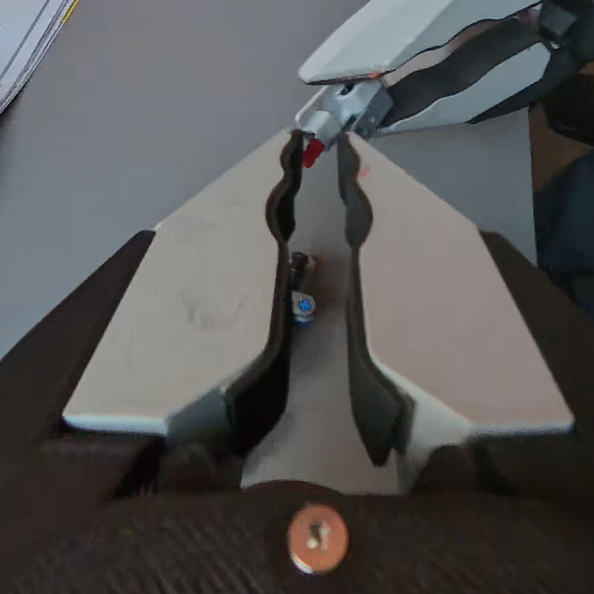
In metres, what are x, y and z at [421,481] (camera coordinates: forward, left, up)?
(0.064, -0.015, -0.020)

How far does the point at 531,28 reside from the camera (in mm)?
177

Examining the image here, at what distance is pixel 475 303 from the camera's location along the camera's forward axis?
0.081 m

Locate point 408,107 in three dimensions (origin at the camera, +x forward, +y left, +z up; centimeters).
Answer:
(16.1, -3.8, 6.5)

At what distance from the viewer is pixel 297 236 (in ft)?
0.697

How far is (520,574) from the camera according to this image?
53mm

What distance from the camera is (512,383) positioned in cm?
7.1

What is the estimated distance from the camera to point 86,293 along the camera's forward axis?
0.086m

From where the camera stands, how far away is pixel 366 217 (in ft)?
0.327

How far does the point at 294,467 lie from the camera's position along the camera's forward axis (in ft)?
0.611

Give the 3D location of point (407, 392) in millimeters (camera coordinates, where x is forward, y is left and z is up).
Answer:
(71, -15, -12)

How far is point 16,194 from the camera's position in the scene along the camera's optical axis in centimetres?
18.6
